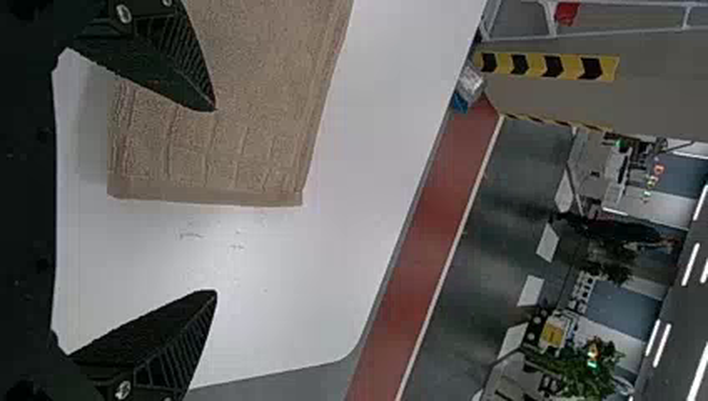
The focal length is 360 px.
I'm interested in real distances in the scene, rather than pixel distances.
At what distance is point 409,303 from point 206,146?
8.721 ft

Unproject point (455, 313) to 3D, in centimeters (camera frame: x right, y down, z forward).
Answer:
(95.0, 113.7, 359.7)

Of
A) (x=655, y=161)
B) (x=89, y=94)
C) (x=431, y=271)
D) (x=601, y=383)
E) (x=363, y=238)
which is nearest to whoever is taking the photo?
(x=89, y=94)

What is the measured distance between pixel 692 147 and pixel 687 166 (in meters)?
0.506

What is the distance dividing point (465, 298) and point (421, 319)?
918 millimetres

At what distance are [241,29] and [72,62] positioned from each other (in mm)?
108

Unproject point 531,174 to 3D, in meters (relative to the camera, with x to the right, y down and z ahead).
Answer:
(2.129, -0.301, 4.461)

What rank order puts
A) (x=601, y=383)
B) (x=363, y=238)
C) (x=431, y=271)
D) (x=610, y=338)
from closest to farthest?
(x=363, y=238)
(x=431, y=271)
(x=601, y=383)
(x=610, y=338)

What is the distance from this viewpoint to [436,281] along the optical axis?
3.023 metres

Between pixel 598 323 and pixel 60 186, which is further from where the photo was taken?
pixel 598 323

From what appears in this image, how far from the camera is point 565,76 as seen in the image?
6.521 feet

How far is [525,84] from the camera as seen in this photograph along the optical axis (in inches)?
89.85

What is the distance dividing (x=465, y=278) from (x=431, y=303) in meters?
0.637

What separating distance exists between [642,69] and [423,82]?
189.8 cm

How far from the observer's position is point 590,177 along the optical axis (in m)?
7.262

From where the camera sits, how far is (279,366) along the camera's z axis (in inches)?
16.16

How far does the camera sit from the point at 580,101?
2.222 meters

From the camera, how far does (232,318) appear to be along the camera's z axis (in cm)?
34.0

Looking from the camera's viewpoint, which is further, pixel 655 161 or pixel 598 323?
pixel 598 323

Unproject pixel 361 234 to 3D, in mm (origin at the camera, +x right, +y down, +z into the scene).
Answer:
(3, 46, 467)

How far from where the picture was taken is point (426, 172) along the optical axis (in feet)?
7.554

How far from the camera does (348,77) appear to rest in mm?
379

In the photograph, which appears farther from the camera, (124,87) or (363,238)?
(363,238)
